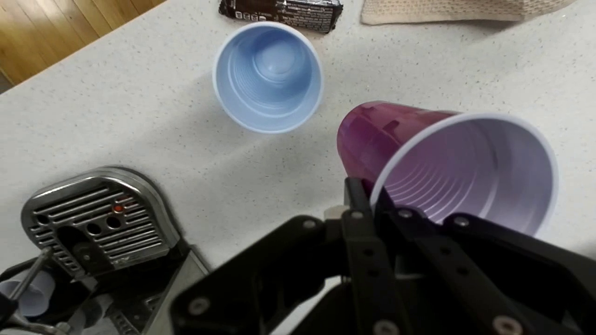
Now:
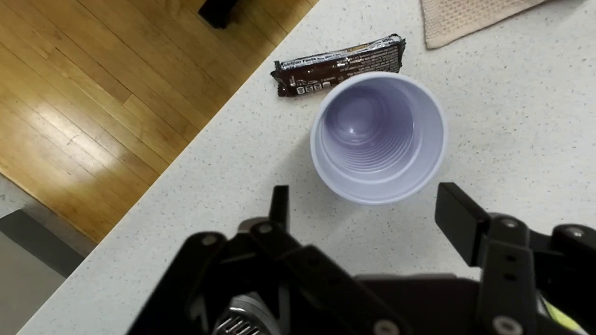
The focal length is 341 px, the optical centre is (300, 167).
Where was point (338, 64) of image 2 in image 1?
[276, 4]
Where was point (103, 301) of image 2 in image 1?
[5, 143]
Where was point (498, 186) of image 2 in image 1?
hidden
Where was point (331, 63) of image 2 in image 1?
[271, 2]
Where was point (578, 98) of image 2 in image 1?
[461, 111]
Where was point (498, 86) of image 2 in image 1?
[406, 78]
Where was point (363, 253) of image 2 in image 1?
[255, 177]
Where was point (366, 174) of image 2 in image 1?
[265, 109]
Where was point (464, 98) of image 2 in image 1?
[377, 77]
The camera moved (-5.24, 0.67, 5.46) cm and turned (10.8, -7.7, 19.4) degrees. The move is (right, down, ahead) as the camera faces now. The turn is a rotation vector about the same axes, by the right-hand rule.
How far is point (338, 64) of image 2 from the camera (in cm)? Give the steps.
In image 1: (276, 4)
Lens distortion: small
Without the rotation = (276, 4) rotated by (-10.8, 7.7, -19.4) degrees = (283, 86)
Shift in x = 283 − 338 = -55 px
Pixels from centre = 283 − 300 = -17 px
Depth = (focal length × move right − pixels from centre × move ahead) / shift = (341 × (-5.24) − (-17) × 5.46) / (-55) = (-1786.84 − (-92.82)) / (-55) = -1694.02 / (-55) = 30.8 cm
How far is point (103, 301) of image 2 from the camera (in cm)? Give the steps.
In image 1: (5, 143)
Lens distortion: small
Without the rotation = (5, 143) rotated by (-10.8, 7.7, -19.4) degrees = (88, 291)
Shift in x = 88 − 103 = -15 px
Pixels from centre = 88 − 300 = -212 px
Depth = (focal length × move right − pixels from centre × move ahead) / shift = (341 × (-5.24) − (-212) × 5.46) / (-15) = (-1786.84 − (-1157.52)) / (-15) = -629.32 / (-15) = 42.0 cm
